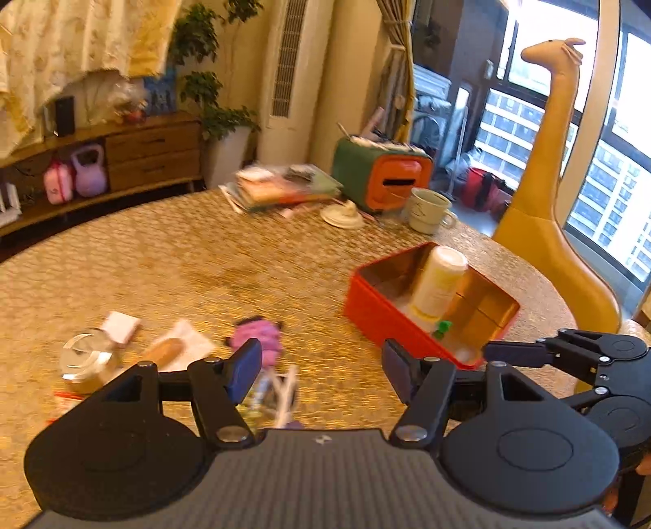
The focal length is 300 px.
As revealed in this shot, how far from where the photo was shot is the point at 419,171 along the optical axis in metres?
0.615

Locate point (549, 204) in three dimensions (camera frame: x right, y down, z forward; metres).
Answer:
(0.799, -0.234, 0.832)

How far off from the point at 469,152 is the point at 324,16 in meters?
1.910

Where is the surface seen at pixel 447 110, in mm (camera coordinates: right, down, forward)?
(966, -1232, 1966)

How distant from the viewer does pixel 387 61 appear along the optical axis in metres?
1.286

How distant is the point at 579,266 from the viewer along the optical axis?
30.11 inches

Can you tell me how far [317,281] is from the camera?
432 mm

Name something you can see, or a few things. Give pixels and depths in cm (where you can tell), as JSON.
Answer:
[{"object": "purple toy", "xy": [262, 336]}, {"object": "glass jar", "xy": [87, 358]}, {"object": "mug", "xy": [429, 210], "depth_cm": 56.8}, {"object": "small green toy", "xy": [443, 328], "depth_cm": 36.5}, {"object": "lid", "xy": [342, 215], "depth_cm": 60.0}, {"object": "red tin box", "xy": [379, 318], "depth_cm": 33.4}]

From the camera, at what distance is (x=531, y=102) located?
1.934m

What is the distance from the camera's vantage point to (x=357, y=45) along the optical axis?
1.350 m

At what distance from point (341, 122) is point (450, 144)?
1270 millimetres

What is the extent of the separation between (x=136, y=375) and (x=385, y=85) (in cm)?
163.4

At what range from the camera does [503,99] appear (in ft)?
7.099

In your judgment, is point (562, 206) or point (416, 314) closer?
point (416, 314)

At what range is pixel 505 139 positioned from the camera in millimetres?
2318

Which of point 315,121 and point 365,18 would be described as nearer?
point 365,18

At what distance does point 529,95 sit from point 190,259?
9.795 ft

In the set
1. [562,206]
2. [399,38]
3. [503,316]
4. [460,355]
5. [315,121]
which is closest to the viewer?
[460,355]
